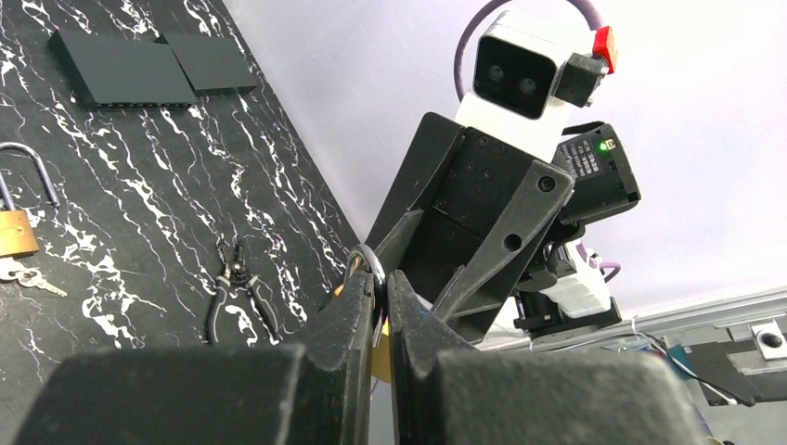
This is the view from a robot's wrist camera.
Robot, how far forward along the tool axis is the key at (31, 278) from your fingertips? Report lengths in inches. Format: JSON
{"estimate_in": 5.3}
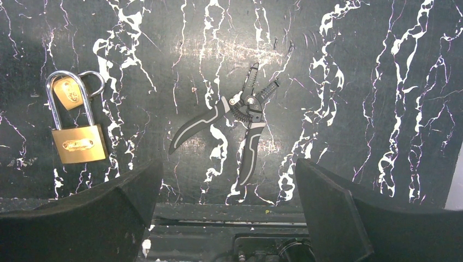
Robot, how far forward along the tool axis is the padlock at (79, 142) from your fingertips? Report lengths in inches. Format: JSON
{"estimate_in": 3.9}
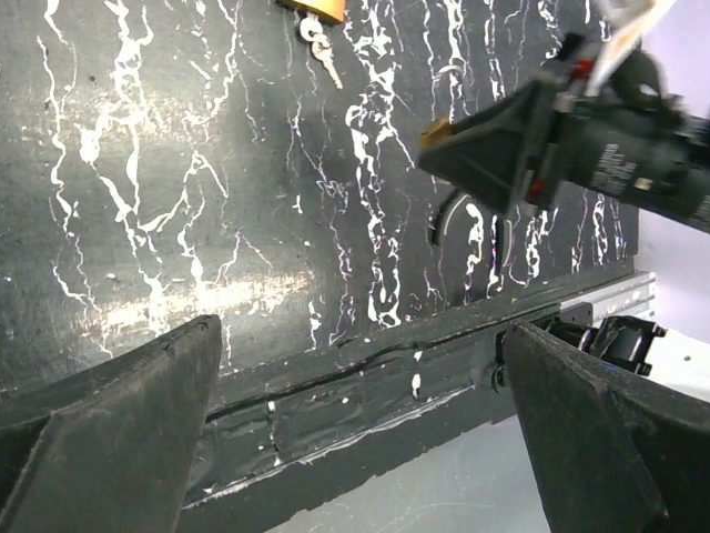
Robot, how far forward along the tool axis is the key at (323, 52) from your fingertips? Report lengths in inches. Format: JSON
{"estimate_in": 12.8}
